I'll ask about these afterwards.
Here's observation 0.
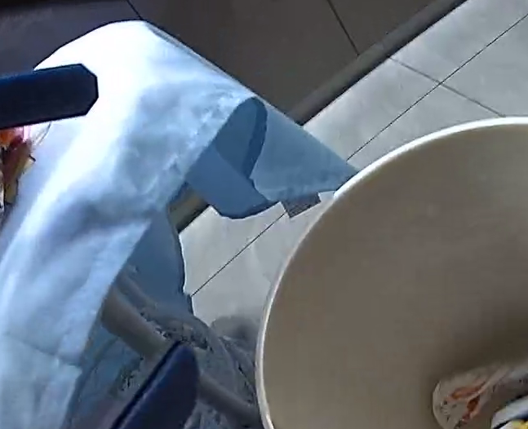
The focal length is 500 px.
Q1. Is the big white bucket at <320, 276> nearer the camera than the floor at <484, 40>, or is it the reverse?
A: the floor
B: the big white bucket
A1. B

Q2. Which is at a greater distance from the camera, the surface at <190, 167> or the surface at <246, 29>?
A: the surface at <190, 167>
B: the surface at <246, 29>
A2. B

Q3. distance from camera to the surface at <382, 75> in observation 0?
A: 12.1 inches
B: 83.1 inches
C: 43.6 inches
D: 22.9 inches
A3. C

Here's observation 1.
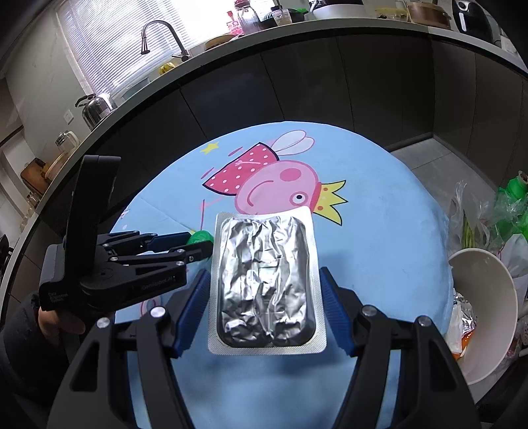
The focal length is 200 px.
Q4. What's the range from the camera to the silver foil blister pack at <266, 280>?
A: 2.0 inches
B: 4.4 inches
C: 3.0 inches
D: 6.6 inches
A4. B

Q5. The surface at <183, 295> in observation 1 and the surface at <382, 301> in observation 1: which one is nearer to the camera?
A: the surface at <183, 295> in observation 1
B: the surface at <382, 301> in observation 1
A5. A

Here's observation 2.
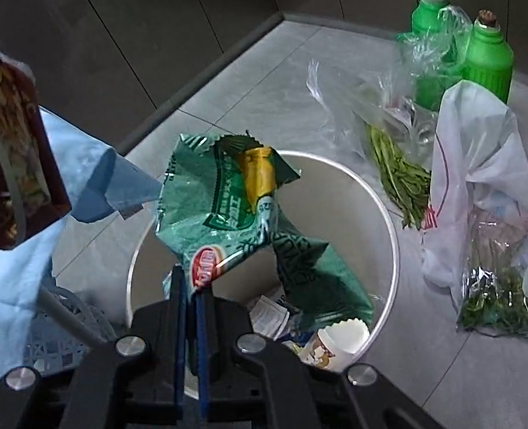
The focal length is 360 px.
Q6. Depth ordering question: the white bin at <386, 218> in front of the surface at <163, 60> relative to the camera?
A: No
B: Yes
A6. B

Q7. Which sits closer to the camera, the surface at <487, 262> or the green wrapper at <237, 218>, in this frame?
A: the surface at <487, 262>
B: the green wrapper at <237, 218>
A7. B

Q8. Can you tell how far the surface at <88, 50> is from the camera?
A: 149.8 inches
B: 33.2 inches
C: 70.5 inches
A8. B

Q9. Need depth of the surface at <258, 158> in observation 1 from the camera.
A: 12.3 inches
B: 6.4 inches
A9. A

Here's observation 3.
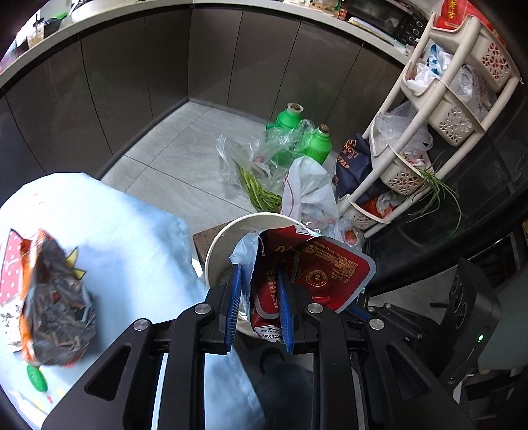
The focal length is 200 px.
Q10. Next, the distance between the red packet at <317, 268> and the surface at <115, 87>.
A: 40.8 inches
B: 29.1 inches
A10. A

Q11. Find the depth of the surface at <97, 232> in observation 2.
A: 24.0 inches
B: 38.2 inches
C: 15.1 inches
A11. B

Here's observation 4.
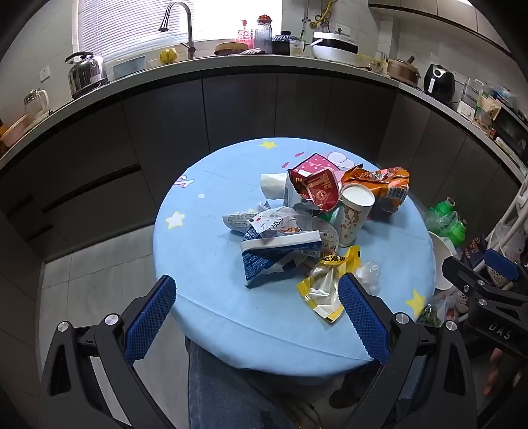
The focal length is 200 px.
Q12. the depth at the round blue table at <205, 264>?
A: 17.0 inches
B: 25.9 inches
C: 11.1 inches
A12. C

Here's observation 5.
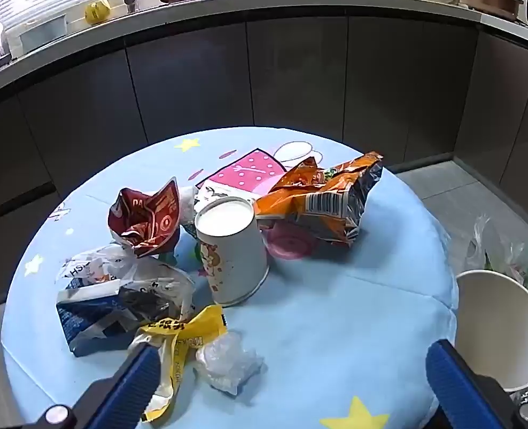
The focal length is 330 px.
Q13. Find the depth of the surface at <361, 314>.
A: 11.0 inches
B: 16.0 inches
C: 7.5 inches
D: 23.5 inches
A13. A

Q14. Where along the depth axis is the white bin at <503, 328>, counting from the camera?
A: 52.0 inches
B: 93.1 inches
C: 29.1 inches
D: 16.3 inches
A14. D

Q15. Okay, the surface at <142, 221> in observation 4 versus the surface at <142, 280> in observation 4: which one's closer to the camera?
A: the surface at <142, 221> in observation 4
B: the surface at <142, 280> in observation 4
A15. B

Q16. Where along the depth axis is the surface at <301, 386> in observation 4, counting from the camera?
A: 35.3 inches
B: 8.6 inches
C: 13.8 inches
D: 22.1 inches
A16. D

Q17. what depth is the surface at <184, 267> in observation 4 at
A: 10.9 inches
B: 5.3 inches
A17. A

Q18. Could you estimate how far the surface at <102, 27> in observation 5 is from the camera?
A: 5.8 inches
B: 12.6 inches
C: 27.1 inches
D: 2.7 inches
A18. C

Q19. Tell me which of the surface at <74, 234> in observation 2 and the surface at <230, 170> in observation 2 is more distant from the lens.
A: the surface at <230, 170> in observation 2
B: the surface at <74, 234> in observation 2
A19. B

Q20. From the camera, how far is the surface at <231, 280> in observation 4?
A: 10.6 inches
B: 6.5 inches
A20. A

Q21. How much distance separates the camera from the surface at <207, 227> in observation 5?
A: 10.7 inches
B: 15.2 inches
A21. A

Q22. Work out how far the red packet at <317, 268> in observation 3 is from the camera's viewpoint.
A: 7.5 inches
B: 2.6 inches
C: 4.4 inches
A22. C

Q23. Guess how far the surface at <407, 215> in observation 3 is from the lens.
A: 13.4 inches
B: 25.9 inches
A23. B

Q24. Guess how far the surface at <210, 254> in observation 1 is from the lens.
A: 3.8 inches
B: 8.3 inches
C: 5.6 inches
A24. B

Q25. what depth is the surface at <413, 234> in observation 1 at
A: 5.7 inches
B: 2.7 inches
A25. A

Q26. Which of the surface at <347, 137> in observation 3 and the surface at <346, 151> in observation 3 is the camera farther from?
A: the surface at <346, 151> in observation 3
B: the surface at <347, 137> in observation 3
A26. B

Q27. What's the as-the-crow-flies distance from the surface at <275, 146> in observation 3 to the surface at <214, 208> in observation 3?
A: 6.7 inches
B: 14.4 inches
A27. B

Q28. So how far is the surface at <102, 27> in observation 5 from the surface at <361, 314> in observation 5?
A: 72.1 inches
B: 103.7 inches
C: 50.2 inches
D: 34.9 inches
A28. D

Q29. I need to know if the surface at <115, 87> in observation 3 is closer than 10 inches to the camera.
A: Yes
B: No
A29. B

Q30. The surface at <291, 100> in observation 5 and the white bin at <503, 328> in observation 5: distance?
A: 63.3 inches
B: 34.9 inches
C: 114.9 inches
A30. B

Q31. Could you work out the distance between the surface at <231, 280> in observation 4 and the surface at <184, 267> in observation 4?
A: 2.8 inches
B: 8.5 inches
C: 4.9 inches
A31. A

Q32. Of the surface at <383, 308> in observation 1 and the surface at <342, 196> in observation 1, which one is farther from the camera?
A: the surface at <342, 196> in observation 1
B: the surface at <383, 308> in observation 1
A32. A

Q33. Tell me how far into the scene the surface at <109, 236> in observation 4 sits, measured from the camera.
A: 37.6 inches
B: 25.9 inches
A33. A

